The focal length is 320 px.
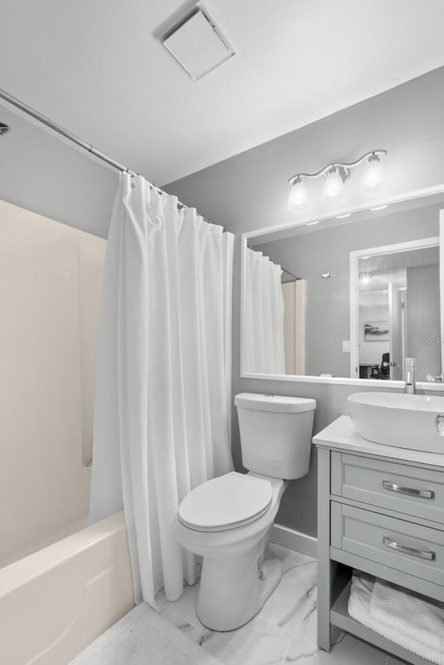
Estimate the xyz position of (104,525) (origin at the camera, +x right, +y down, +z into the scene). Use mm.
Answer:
(-487, 808, 1303)

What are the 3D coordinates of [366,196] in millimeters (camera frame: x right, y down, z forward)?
(743, -696, 1616)

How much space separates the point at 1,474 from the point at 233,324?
1.48 m

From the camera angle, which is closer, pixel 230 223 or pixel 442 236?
pixel 442 236

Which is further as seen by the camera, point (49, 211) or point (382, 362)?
point (49, 211)

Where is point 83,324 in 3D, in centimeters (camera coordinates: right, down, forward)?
(-84, -5, 195)

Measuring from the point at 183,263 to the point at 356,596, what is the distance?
1.63m

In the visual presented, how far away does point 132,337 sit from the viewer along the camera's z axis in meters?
1.34

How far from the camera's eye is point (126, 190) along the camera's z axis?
1.40 m

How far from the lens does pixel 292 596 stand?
1.42 meters

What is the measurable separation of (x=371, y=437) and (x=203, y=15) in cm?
173

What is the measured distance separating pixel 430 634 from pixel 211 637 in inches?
31.1

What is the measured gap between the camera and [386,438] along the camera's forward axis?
1071 millimetres

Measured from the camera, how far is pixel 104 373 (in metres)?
1.41

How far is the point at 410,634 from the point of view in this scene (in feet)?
3.21

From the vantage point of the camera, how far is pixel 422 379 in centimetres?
142

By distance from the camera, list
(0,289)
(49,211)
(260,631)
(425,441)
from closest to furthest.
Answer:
(425,441) < (260,631) < (0,289) < (49,211)

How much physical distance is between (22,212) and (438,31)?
2.08 m

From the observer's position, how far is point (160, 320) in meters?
1.46

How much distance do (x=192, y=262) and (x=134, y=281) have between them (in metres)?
0.43

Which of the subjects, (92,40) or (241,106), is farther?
(241,106)

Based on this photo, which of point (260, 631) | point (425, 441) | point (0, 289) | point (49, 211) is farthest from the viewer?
point (49, 211)

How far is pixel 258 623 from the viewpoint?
1278 mm
